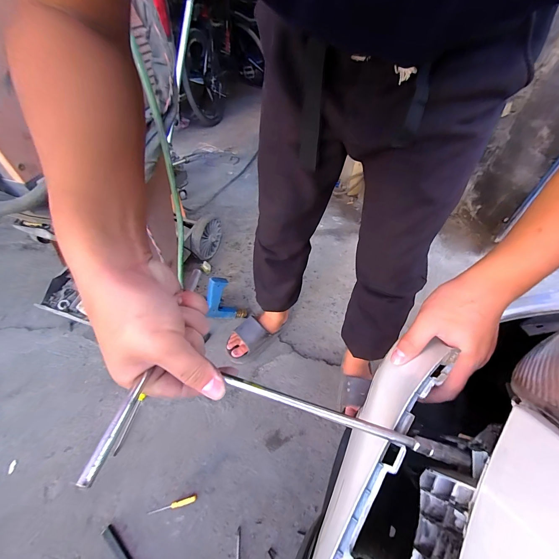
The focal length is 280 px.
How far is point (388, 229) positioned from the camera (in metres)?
0.549

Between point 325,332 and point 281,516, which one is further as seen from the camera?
point 325,332

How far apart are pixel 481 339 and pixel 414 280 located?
13.39 inches

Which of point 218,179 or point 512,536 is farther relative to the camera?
point 218,179

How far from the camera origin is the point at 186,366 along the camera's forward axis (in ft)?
0.655

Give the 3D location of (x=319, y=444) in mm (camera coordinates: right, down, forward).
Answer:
(114, 465, 782)

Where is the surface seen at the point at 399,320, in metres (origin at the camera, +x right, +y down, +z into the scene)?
(0.298, 0.102, 0.687)

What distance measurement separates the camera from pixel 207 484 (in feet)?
2.372

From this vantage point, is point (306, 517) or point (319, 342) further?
point (319, 342)

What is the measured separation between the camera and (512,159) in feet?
3.379

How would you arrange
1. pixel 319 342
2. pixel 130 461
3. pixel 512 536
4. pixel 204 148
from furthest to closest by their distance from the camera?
pixel 204 148, pixel 319 342, pixel 130 461, pixel 512 536

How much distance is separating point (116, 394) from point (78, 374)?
162mm

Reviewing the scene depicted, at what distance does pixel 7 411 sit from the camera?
874 millimetres

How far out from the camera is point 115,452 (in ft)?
2.546

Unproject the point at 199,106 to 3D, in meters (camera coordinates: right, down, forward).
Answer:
(-0.589, -1.275, 2.046)

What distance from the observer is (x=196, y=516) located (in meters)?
0.683

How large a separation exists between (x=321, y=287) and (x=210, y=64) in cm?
194.0

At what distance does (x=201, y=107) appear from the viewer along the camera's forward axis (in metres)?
2.057

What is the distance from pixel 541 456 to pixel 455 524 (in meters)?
0.090

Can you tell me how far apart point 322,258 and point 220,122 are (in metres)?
1.612

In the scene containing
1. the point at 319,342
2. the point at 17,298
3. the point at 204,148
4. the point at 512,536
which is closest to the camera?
the point at 512,536

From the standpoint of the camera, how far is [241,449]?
0.772 meters

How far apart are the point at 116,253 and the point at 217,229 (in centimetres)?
105.5
